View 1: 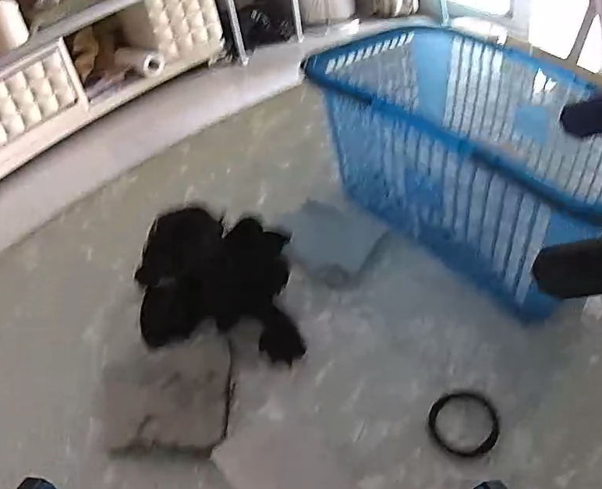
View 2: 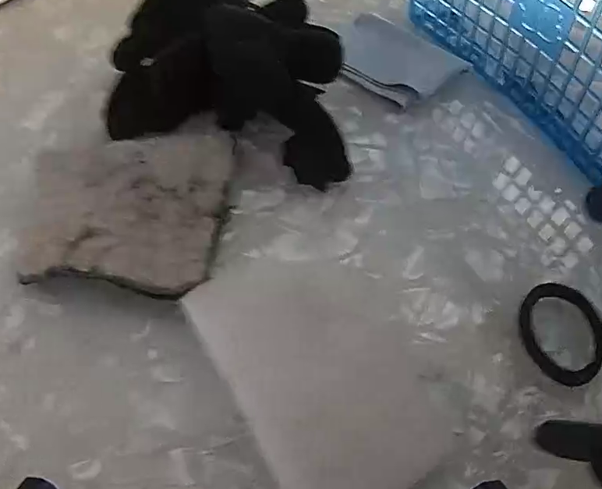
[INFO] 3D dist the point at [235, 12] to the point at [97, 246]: 13.2 centimetres.
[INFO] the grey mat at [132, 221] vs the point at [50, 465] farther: The grey mat at [132, 221].
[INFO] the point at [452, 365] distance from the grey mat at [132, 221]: 14.2 centimetres.
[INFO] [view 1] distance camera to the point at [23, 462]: 27.6 centimetres.
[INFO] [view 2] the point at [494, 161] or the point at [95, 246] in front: The point at [95, 246].
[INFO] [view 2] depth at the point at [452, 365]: 17.6 centimetres.
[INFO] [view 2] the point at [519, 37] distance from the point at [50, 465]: 30.5 centimetres.
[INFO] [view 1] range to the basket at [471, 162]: 26.5 centimetres.
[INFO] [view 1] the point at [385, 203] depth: 38.4 centimetres.
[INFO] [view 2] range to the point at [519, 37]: 23.3 centimetres.
